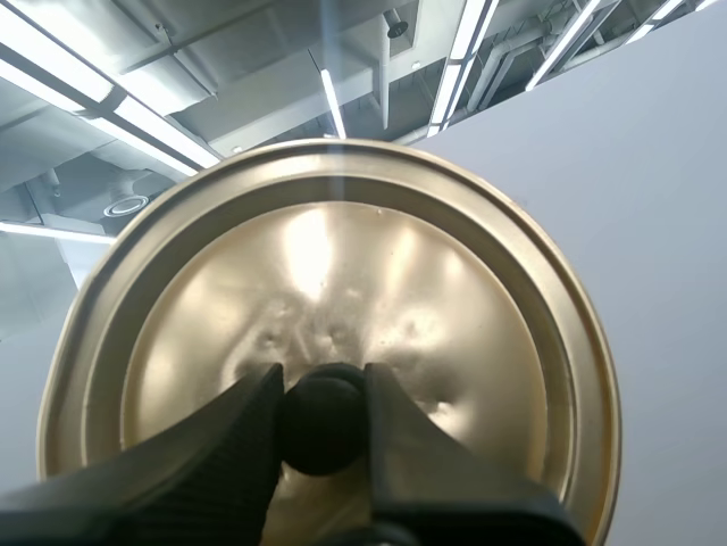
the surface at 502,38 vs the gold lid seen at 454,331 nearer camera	The gold lid seen at 454,331.
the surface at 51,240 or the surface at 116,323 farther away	The surface at 51,240.
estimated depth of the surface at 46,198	2.9 m.
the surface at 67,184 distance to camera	3.0 m.
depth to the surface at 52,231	2.9 m.
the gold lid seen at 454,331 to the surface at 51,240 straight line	3.5 m.
